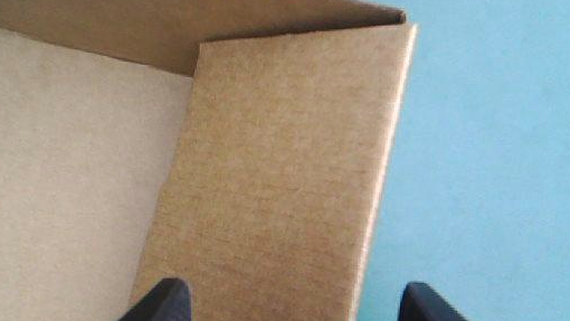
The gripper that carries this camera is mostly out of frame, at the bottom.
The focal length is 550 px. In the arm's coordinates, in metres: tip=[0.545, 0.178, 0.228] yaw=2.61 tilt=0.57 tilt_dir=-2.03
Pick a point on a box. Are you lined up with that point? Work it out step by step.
Box: at (76, 49)
Going straight down, the gripper lands at: (296, 313)
Offset right in the image: about -0.110 m
Offset up in the image: about 0.118 m
Image right, in the arm's axes = (cos(yaw), sin(yaw)) = (cos(2.61), sin(2.61)) = (-0.862, 0.507)
Image up, in the arm's axes = (-sin(yaw), cos(yaw)) = (-0.507, -0.862)
Move = offset right * image right + offset up * image up = -0.110 * (-0.862, 0.507) + 0.118 * (-0.507, -0.862) = (0.035, -0.157) m
New position = tip + move = (0.545, 0.178) + (0.035, -0.157) = (0.580, 0.021) m
Distance to move = sqrt(0.035^2 + (-0.157)^2) = 0.161 m
Lined up (within 0.02 m)? 0.161 >= 0.02, so no
